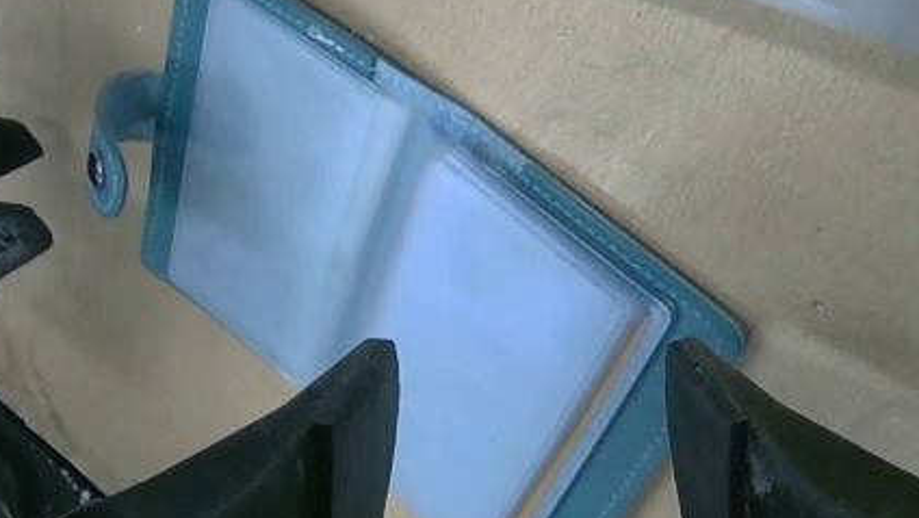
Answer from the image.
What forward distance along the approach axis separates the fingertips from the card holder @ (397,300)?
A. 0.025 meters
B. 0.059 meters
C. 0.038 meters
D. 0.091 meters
C
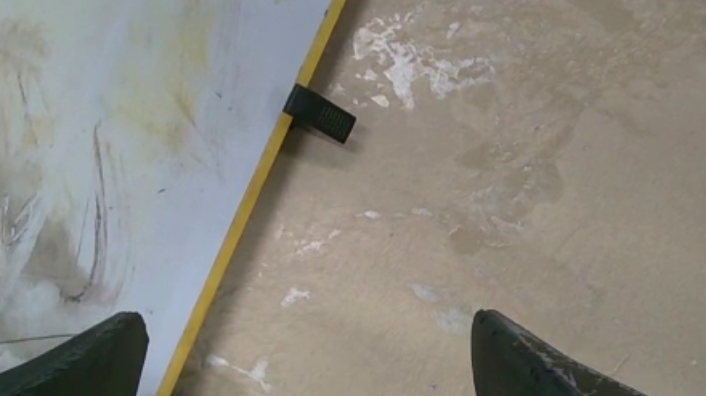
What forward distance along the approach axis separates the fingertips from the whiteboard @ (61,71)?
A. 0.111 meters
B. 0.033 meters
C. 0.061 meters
A
